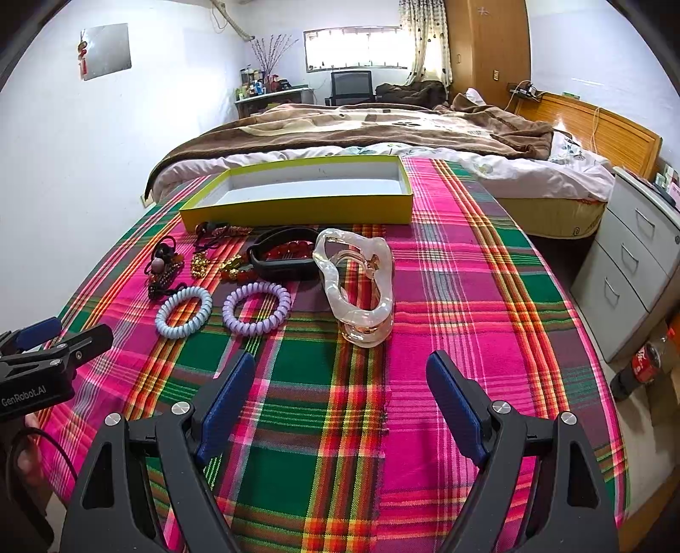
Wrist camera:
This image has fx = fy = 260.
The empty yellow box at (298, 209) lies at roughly 0.261 metres from the camera.
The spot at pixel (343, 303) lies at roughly 0.144 metres from the camera.
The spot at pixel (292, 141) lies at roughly 0.767 metres from the camera.
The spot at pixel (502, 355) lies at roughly 0.142 metres from the camera.
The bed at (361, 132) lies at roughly 0.850 metres from the camera.
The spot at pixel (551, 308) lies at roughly 0.163 metres from the camera.
